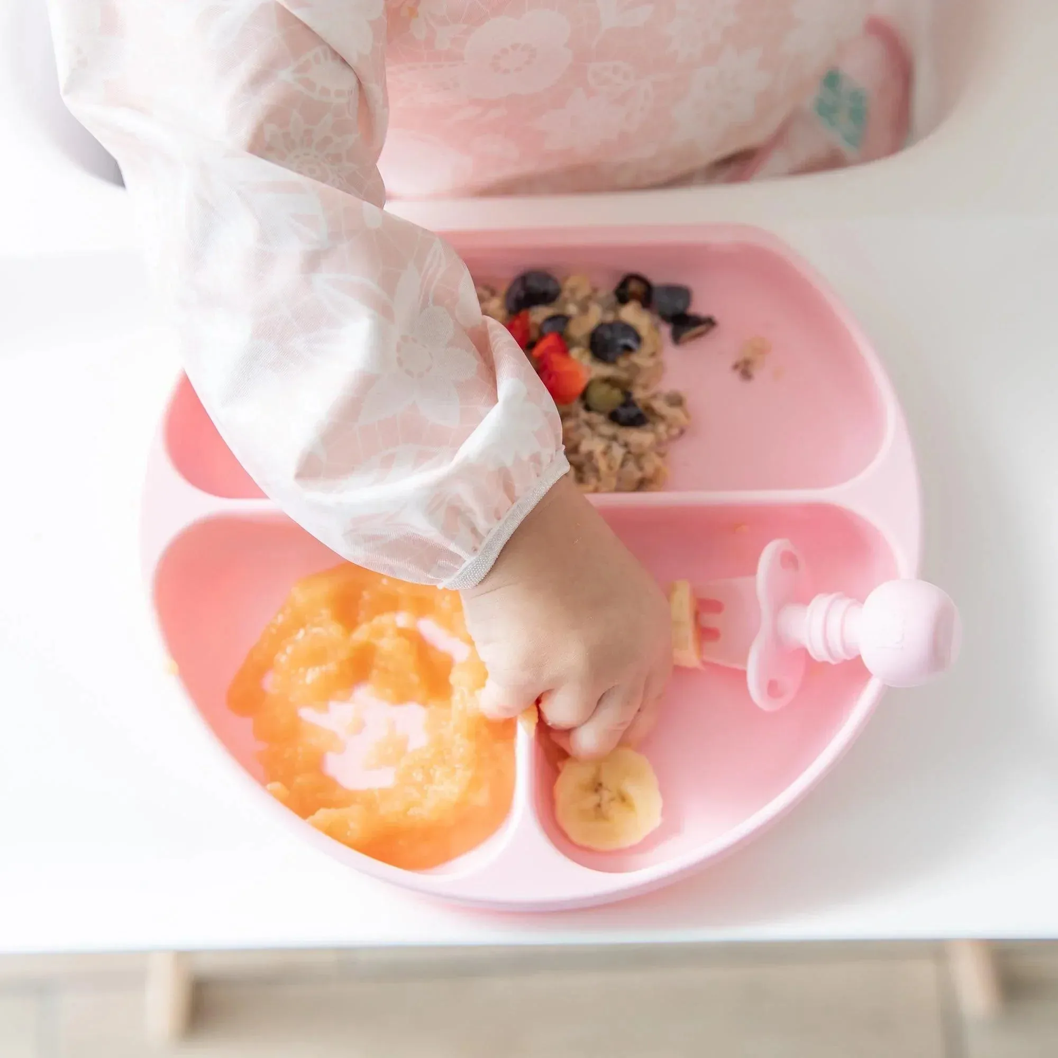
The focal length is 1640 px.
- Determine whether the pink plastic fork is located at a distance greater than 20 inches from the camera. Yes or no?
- No.
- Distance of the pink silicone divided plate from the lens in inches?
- Measured from the camera, the pink silicone divided plate is 17.5 inches away.
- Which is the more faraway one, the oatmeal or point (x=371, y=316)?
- Of the oatmeal and point (x=371, y=316), the more distant from the viewpoint is the oatmeal.
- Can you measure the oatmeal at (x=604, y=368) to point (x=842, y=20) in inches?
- The distance of the oatmeal at (x=604, y=368) from point (x=842, y=20) is about 4.4 inches.
